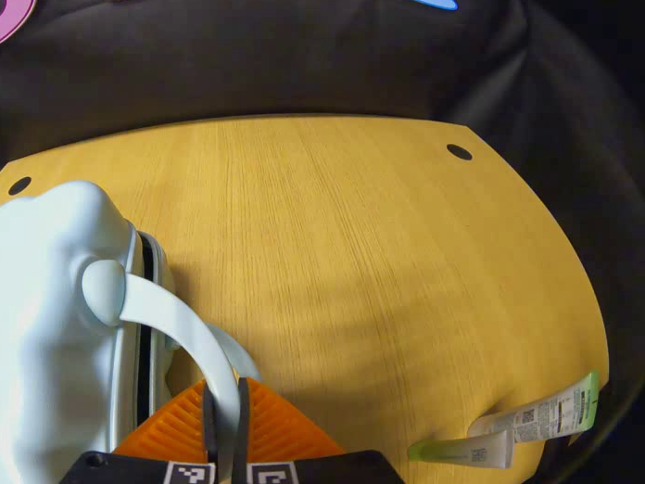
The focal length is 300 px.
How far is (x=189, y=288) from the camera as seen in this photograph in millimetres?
244

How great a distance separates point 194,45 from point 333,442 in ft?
1.697

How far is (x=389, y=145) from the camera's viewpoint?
0.457 meters

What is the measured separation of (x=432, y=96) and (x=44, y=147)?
80.1 centimetres

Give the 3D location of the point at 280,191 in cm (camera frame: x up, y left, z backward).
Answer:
(6.8, 4.8, -34.6)

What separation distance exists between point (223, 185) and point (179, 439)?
0.321m

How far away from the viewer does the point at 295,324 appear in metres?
0.241

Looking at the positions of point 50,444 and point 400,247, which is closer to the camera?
point 50,444

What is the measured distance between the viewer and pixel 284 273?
0.272 metres

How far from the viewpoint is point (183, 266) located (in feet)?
0.850

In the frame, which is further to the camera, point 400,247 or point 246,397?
point 400,247

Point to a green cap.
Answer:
(463, 451)

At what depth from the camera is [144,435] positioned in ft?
0.226

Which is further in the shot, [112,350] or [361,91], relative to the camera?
[361,91]

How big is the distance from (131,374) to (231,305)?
0.126 metres

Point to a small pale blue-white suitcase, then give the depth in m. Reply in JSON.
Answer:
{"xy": [0, 356], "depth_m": 0.061}

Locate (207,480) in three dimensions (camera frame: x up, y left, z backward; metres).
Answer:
(-0.073, 0.024, -0.050)

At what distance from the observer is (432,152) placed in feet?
1.530

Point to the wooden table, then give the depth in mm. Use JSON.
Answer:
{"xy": [343, 254], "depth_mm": 297}

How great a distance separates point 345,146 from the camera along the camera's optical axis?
43.3 cm
